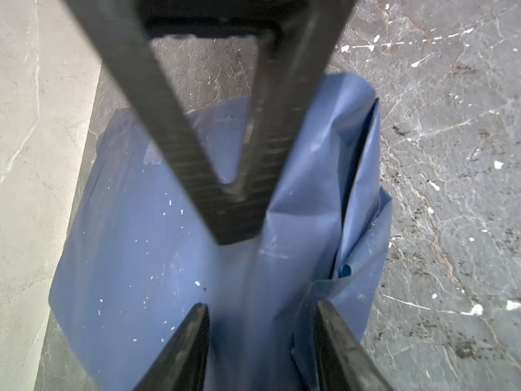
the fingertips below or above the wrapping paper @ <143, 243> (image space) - Below.
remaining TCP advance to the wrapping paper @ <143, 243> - 42 mm.
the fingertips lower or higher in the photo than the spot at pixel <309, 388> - Higher.
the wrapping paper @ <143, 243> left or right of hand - Left.
